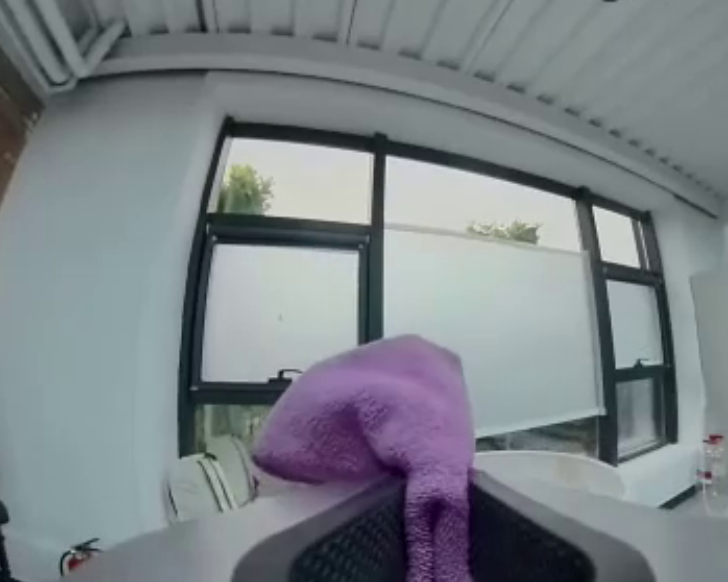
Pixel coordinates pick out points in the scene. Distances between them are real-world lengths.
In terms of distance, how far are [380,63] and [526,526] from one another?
6.588 ft

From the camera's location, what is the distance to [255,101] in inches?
66.08

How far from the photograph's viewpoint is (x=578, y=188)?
213.6 centimetres

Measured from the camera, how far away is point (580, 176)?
2004 mm

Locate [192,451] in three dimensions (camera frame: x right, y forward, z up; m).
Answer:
(-0.848, 1.357, -0.743)

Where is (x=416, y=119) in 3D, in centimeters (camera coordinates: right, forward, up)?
(28.0, 176.3, 103.4)

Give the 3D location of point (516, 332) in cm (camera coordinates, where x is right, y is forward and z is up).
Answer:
(94.1, 178.4, -25.6)

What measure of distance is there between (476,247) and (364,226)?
725mm

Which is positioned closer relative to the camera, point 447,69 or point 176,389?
point 176,389

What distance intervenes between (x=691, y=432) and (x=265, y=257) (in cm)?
340.9

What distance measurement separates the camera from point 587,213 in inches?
81.06

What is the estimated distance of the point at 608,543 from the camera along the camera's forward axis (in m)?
0.046

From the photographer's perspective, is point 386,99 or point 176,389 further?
point 386,99

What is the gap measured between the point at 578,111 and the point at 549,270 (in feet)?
3.888

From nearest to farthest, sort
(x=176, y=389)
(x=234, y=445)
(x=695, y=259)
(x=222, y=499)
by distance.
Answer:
(x=222, y=499) → (x=176, y=389) → (x=234, y=445) → (x=695, y=259)

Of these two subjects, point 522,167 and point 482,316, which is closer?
point 482,316

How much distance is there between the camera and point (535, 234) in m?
2.005

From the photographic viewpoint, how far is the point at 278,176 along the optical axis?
1.813 metres

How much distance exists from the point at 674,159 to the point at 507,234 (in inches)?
75.22

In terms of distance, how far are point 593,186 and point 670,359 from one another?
1678 millimetres

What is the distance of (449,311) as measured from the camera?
174.2cm

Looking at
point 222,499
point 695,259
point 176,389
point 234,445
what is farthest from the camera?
point 695,259

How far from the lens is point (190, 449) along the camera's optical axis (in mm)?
1345
